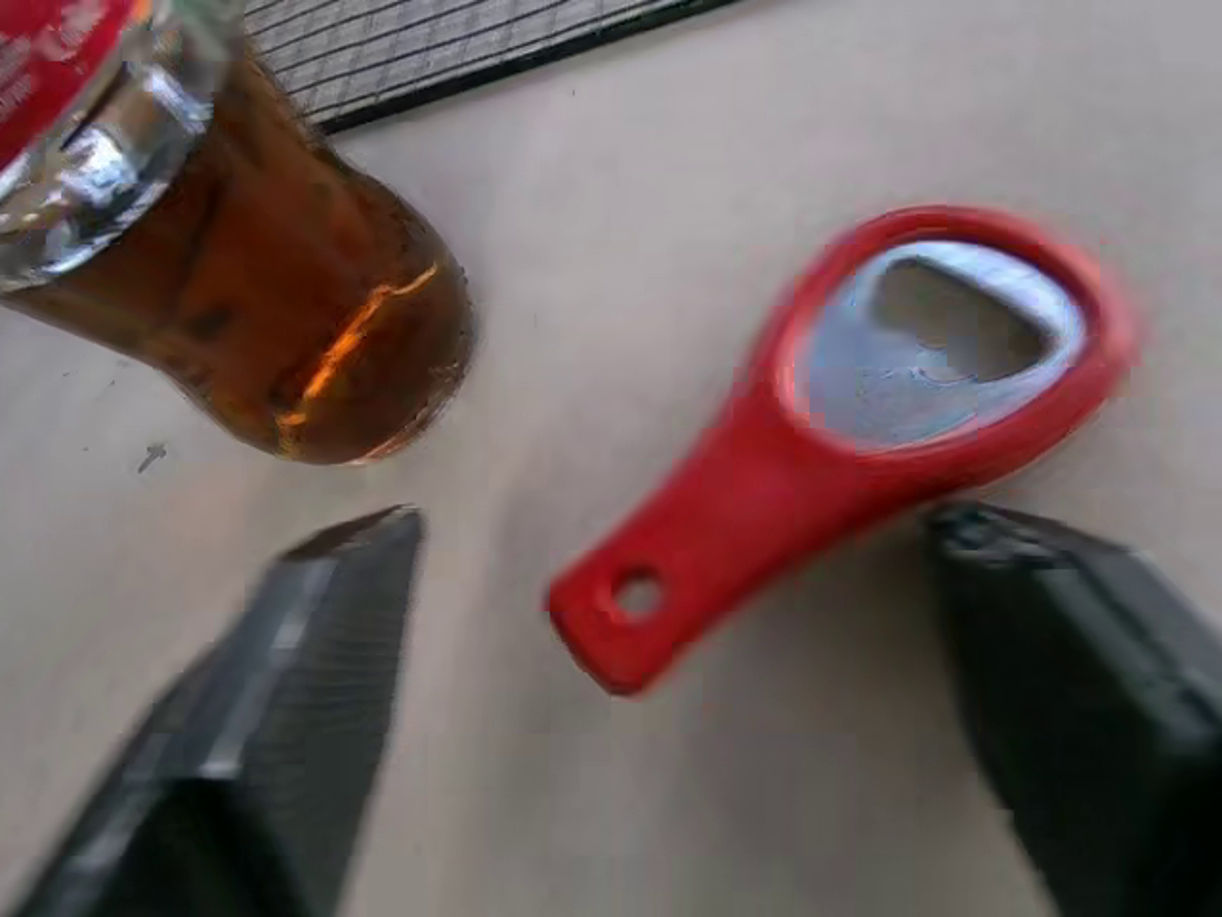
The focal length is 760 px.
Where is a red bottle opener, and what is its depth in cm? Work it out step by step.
Position in the image: (846, 425)
Opposite edges: (595, 549), (1091, 258)
Span in the image = √((1091 − 595)² + (549 − 258)²) = 575 px
Physical span ≈ 7.6 cm
Depth = focal length × physical span / span in the image = 760 × 7.6 / 575 = 10.0 cm
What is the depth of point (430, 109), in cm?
18.3
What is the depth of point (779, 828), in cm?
9.0
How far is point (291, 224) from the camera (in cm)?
11.5
